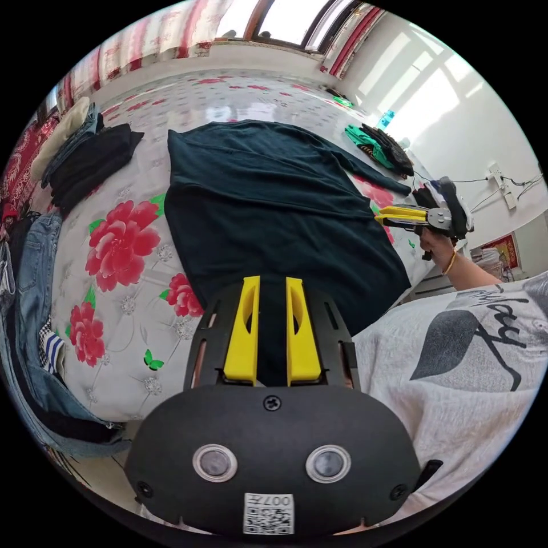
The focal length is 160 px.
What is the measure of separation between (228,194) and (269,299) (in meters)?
0.217

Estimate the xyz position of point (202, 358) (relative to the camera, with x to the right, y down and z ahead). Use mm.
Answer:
(-34, 37, 64)

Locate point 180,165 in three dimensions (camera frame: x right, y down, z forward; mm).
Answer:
(-218, -255, 269)

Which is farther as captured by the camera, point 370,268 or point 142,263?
point 370,268

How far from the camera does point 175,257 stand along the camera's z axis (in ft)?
0.795

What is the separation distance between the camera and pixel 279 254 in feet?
0.936

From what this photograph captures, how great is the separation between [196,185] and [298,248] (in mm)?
235

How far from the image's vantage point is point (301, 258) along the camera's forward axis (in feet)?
0.965

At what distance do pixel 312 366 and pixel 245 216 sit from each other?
0.282m

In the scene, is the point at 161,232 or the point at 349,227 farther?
the point at 349,227

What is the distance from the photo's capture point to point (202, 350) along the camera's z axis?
68mm

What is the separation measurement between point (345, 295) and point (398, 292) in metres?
0.196

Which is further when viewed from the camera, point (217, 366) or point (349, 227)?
point (349, 227)

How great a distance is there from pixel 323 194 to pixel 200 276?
333 mm

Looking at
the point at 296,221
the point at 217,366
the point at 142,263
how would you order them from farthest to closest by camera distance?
the point at 296,221, the point at 142,263, the point at 217,366

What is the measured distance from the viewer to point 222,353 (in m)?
0.067

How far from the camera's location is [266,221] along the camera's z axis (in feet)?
0.965

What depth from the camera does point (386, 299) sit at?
0.332 metres

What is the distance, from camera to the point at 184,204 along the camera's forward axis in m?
0.255

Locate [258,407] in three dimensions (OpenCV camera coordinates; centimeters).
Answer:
(-0.6, 4.5, 4.4)

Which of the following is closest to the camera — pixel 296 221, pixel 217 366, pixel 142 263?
pixel 217 366

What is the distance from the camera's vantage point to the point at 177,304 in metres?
0.226

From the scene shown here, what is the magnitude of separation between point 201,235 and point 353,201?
1.265 ft
